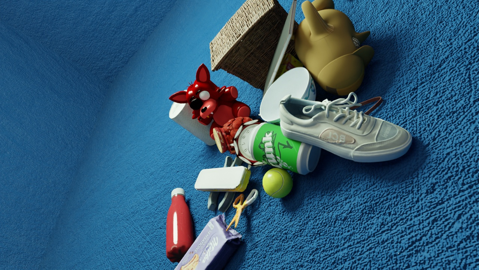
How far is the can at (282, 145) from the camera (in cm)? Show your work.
Edges: (254, 138), (318, 160)
True size across the line of sight ≈ 14.5 cm
Size in pixels = √((318 - 254)² + (160 - 138)²) = 68 px
Focal length ≈ 340 px
Depth = focal length × true size / size in pixels = 340 × 14.5 / 68 = 72.5 cm
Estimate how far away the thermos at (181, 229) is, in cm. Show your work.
Edges: (179, 187), (179, 261)
True size across the line of sight ≈ 21.2 cm
Size in pixels = 261 - 187 = 74 px
Depth = focal length × true size / size in pixels = 340 × 21.2 / 74 = 97.4 cm
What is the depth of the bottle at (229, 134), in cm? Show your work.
Edges: (251, 118), (220, 152)
True size across the line of sight ≈ 12.1 cm
Size in pixels = √((251 - 220)² + (152 - 118)²) = 46 px
Depth = focal length × true size / size in pixels = 340 × 12.1 / 46 = 89.4 cm
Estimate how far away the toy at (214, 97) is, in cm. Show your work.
Edges: (198, 68), (249, 116)
True size across the line of sight ≈ 20.4 cm
Size in pixels = √((249 - 198)² + (116 - 68)²) = 70 px
Depth = focal length × true size / size in pixels = 340 × 20.4 / 70 = 99.1 cm
